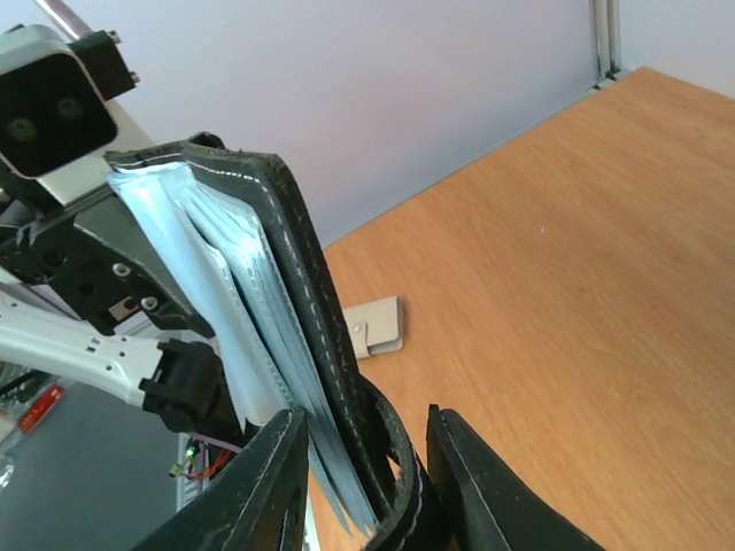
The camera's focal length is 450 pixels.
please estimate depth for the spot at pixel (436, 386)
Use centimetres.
51 centimetres
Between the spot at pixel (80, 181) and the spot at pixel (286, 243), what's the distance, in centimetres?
15 centimetres
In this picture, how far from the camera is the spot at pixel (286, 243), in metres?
0.08 metres
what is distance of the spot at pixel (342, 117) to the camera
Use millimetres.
699 millimetres
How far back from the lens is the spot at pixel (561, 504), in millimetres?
385 millimetres
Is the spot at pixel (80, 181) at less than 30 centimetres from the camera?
yes
